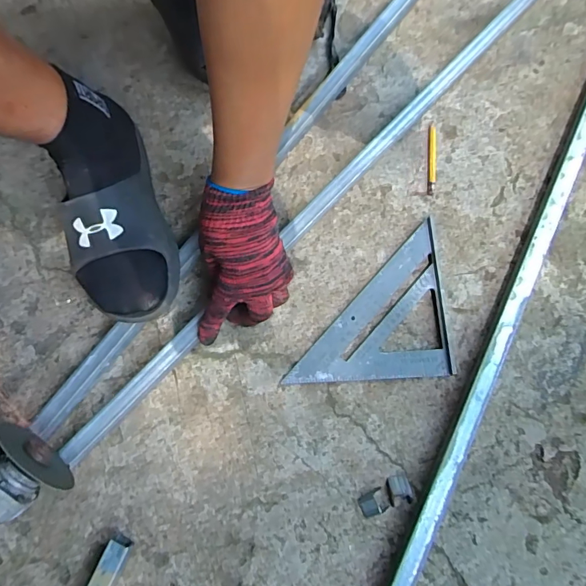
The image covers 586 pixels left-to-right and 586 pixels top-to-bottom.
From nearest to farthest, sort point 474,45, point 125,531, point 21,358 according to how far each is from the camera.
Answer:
1. point 125,531
2. point 21,358
3. point 474,45

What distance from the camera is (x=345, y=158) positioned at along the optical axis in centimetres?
53.8

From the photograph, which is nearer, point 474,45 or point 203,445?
point 203,445

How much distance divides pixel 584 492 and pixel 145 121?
0.65 meters

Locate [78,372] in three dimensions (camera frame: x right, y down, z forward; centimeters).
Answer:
(-22.6, 8.4, 46.1)

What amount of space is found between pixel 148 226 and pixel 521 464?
0.45m

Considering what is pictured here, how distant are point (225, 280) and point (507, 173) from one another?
0.36 m

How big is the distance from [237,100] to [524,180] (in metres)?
0.37

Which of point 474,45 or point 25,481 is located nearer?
point 25,481

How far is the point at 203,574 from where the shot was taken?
0.42 meters

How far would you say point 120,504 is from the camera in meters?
0.44

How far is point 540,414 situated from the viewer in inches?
17.73

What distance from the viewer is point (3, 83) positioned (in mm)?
321

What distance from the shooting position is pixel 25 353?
489mm

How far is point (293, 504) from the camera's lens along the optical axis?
434mm

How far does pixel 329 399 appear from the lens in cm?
46.2

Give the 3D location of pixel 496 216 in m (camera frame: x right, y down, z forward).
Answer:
(0.238, -0.090, 0.514)

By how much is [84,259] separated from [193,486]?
25.9cm

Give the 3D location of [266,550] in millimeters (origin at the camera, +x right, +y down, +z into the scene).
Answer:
(-26, 249, 423)

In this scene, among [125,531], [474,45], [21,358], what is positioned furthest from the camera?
[474,45]

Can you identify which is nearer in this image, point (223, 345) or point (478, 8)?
point (223, 345)

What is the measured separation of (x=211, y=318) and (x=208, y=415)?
10.5 centimetres

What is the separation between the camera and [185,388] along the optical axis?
47.1 centimetres
